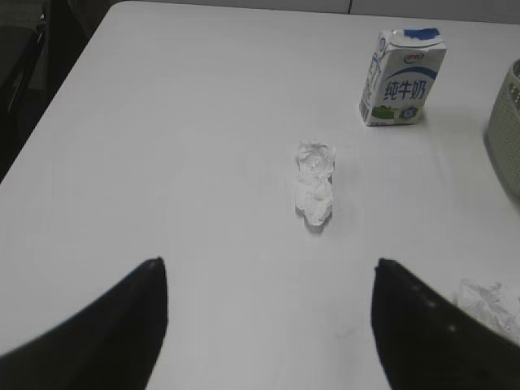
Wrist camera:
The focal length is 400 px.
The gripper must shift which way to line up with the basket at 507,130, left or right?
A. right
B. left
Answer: A
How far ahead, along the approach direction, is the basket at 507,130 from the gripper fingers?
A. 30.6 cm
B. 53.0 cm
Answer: A
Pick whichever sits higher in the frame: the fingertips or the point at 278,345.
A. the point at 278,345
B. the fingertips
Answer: B
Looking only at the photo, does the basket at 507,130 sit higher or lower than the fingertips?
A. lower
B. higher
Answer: B
